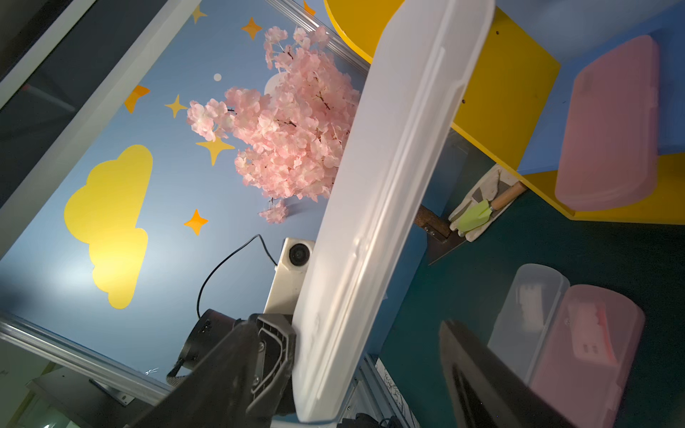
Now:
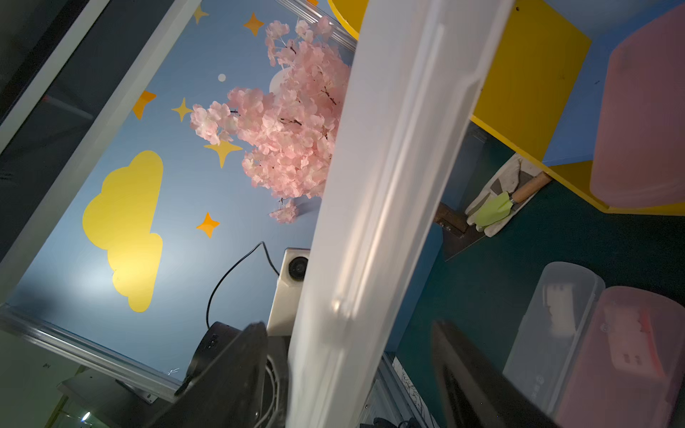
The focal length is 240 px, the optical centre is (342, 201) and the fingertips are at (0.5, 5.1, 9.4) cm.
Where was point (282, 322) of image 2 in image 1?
[281, 303]
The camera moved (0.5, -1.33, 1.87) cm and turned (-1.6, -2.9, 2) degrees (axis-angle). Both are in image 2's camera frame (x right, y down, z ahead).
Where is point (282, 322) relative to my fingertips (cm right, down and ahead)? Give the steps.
In image 1: (281, 303)
Lens distortion: small
Corrected for the turn = (281, 303) rotated by (1.6, 2.9, -2) degrees = (298, 296)
Disparity in y = 296 − 322 = -26 px
Pixels from centre = 296 − 201 = 95 px
Depth = (focal length × move down − pixels from centre × move ahead) ÷ disparity = (240 × (-1.33) − 95 × 1.87) ÷ (-26) = (-319.2 − 177.65) ÷ (-26) = -496.85 ÷ (-26) = 19.1 cm
Right of the camera ≈ -4.8 cm
Down from the camera ≈ 9.0 cm
Offset = (right, down, depth) − fingertips = (-4.8, 9.0, 19.1) − (0.5, 5.1, 9.4) = (-5.3, 3.9, 9.7) cm
Between the fingers? no
